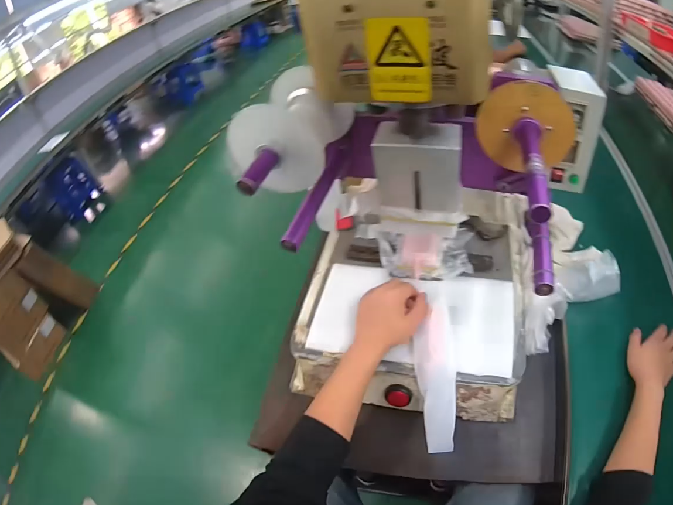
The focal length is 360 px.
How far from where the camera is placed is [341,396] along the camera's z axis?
0.492 m

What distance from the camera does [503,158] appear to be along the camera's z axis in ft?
1.533

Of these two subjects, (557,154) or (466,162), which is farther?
(466,162)

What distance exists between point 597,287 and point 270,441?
0.648 m

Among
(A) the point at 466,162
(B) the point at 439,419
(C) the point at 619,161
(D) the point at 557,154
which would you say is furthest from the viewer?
(C) the point at 619,161

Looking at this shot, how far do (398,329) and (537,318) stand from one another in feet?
0.944

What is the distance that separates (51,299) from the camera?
1578 mm

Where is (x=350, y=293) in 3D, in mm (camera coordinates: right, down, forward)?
(25, 72, 639)

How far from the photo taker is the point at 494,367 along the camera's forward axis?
501 millimetres

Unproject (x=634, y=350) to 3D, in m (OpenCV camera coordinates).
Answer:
(0.522, 0.170, 0.455)

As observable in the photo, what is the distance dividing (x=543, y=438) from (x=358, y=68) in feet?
1.993

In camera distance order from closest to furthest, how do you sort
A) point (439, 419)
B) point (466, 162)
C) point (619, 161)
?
point (439, 419)
point (466, 162)
point (619, 161)

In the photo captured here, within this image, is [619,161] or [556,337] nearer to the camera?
[556,337]

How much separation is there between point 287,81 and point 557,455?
30.62 inches

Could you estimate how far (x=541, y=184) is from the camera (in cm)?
34.7

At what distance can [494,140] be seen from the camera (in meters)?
0.462

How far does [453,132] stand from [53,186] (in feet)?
10.077

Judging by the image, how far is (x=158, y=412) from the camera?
7.175 feet

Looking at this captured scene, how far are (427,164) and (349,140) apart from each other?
194 mm

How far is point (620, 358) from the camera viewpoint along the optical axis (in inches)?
18.28

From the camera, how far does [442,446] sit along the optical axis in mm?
453

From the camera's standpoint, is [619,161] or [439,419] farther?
[619,161]

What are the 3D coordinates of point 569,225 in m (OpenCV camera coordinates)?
(0.517, -0.063, 0.683)
